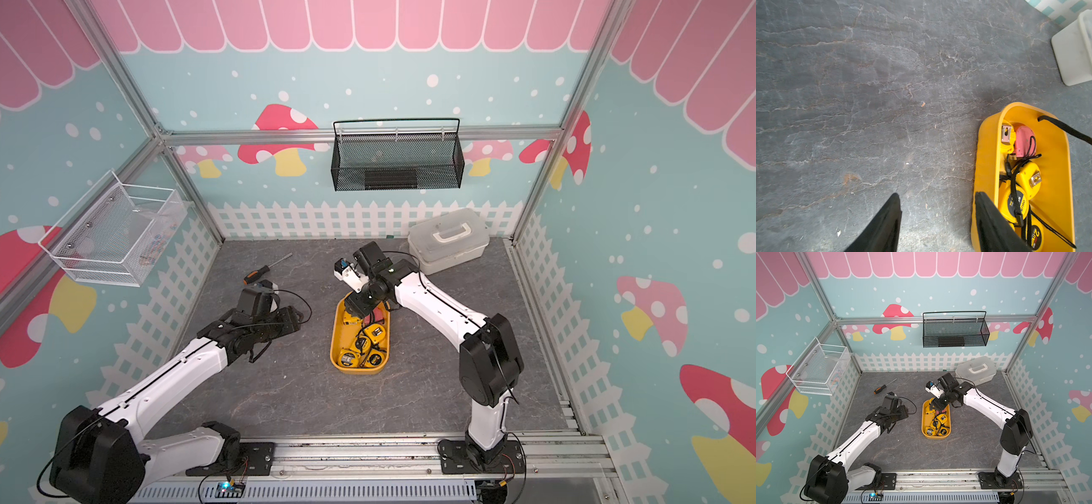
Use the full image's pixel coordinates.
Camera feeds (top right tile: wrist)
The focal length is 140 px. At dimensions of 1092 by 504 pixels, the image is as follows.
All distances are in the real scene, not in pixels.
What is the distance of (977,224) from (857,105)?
191 millimetres

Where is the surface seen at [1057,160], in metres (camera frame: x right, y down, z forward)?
(0.244, 0.058, 0.238)

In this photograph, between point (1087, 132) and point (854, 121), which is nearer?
point (854, 121)

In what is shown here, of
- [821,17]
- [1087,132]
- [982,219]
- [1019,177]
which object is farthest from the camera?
[1087,132]

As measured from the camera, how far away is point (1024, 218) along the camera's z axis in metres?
0.22

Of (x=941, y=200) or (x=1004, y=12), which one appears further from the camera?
(x=1004, y=12)

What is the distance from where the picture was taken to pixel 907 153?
0.708 feet

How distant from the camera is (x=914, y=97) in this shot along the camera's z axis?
0.23 meters

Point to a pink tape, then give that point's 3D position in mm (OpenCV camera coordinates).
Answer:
[1023,137], at (189, 21, 253)

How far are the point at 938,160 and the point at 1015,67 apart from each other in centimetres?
27.5

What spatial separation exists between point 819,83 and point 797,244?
0.18 metres

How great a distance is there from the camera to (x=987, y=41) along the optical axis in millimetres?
294

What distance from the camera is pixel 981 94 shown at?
26.9 centimetres

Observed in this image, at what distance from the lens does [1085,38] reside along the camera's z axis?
0.959 feet

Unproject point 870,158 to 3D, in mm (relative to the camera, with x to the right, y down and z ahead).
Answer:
(-71, 41, 201)

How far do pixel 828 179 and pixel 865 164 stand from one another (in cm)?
4.3

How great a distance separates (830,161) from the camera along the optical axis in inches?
7.42

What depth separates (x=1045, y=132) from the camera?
0.830 feet
